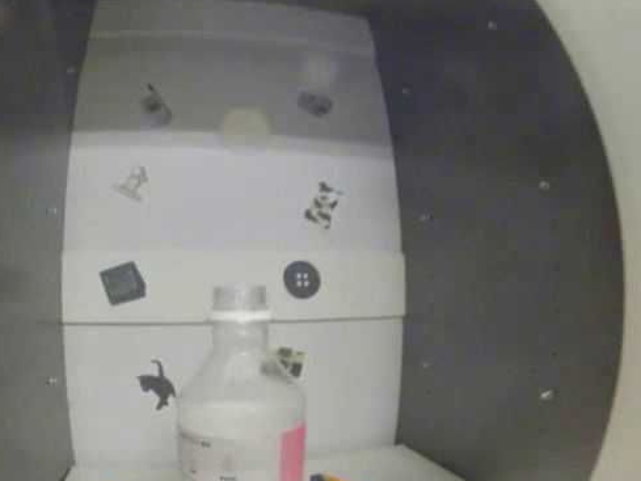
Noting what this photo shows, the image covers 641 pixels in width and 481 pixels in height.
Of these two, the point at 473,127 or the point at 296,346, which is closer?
the point at 473,127

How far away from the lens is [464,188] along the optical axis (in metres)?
0.390

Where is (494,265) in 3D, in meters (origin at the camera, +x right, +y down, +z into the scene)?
(0.156, 0.021, 0.349)

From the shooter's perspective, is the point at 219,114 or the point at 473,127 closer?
the point at 473,127

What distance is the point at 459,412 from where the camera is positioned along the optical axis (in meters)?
0.366

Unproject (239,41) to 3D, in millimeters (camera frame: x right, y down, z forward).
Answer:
(-89, -295, 482)

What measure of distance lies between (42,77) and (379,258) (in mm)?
405

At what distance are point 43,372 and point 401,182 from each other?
0.445 m

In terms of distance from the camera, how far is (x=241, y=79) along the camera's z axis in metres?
0.471

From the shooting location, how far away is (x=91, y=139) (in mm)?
397

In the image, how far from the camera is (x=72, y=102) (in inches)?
14.98

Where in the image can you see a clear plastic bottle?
(239,456)

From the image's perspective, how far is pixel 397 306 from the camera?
47.9 cm

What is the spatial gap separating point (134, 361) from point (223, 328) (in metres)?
0.254

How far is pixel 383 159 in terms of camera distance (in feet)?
1.672

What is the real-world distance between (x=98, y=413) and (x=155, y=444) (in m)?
0.071

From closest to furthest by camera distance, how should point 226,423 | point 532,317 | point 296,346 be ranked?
1. point 226,423
2. point 532,317
3. point 296,346

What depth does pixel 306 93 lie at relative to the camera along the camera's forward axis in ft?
1.624
